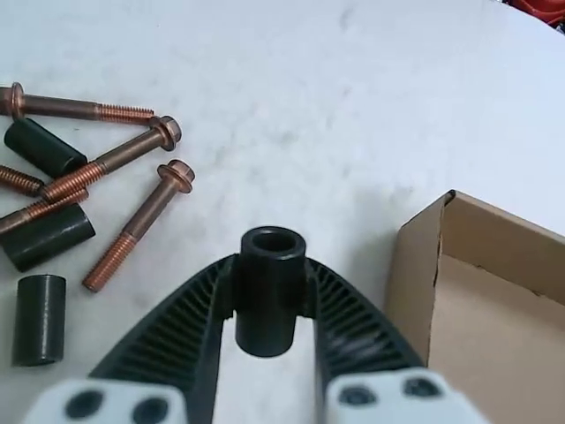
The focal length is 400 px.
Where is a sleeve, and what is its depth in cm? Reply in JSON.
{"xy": [269, 304], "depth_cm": 12.2}
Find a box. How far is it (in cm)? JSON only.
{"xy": [413, 283], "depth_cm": 20.0}
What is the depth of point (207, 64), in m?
0.278
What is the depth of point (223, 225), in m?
0.221
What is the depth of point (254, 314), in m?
0.125
